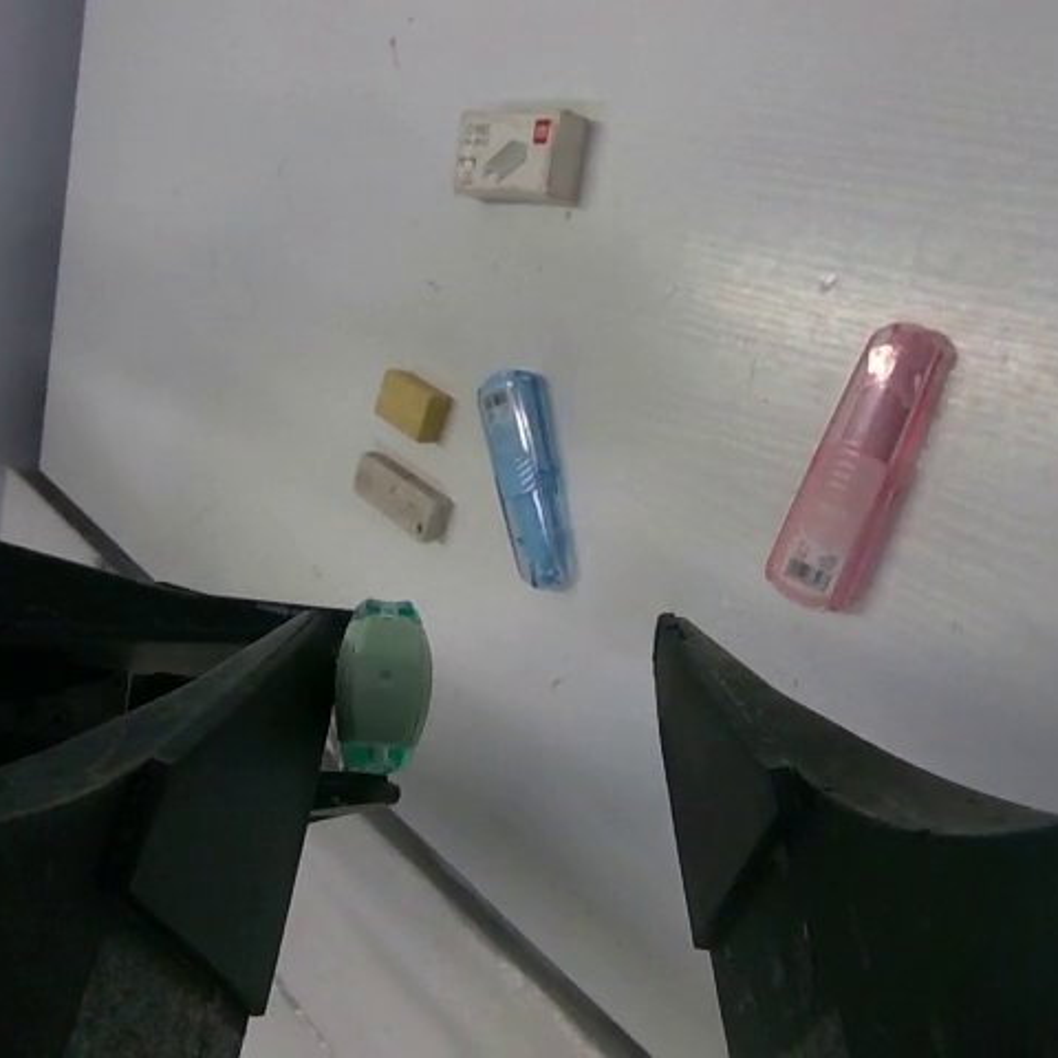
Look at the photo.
Tell me the distance between the camera and the blue capsule.
Answer:
33 cm
Actual length of the pink case, please.
Answer:
9 cm
Along its longest axis, how long is the blue capsule?
Answer:
8 cm
what depth is the eraser blocks at
Answer:
38 cm
What's the distance between the blue capsule seen at (527, 477) and the eraser blocks seen at (402, 497)?
Answer:
8 cm
Grasp planning: width of the pink case?
Answer:
3 cm
Tell me if the blue capsule would slide into a 4.7 cm opening without touching the sides.
Answer:
Yes
Not the pixel distance, the real one: how far is the pink case seen at (860, 463) from the table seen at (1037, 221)?
Answer:
8 cm
